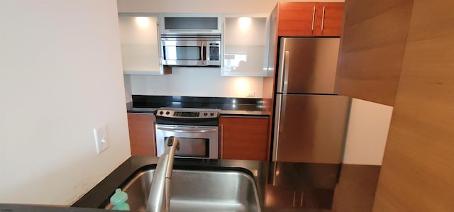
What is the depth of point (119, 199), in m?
0.637
